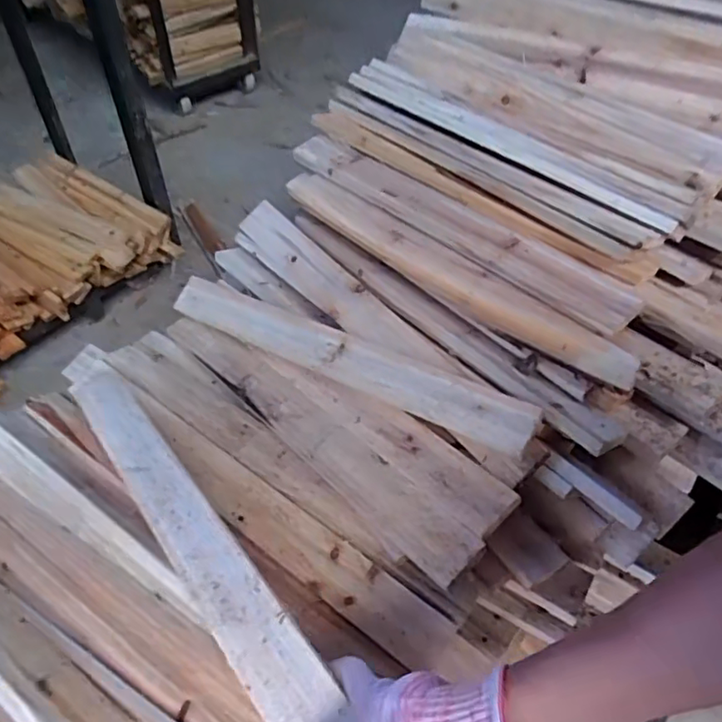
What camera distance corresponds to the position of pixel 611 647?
32.6 centimetres

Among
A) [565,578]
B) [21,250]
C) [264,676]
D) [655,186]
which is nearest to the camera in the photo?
[264,676]

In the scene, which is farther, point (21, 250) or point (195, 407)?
point (21, 250)

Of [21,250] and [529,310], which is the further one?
[21,250]

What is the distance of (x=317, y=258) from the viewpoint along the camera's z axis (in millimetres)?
728

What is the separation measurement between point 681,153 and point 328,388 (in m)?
0.46

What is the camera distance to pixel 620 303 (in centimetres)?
56.8

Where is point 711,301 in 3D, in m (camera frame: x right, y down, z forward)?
(0.371, -0.063, 0.630)

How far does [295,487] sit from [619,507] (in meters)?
0.30

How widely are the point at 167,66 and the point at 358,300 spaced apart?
6.326 ft

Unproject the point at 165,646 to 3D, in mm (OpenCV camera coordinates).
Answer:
(-161, 235, 485)

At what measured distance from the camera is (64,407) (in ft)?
2.17

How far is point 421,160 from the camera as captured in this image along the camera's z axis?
75.3 centimetres

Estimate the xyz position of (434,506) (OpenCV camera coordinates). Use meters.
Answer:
(0.067, 0.133, 0.542)

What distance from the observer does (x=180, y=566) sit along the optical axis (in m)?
0.49

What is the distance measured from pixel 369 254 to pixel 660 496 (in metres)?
0.41

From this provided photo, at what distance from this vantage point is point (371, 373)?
629 mm

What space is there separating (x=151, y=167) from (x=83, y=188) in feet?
0.86

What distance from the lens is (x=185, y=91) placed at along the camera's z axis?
2.25 metres

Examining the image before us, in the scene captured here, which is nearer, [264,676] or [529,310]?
[264,676]

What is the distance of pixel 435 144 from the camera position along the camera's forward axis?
30.00 inches

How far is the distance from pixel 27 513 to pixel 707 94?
0.87m

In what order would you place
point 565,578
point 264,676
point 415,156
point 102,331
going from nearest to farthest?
point 264,676 → point 565,578 → point 415,156 → point 102,331
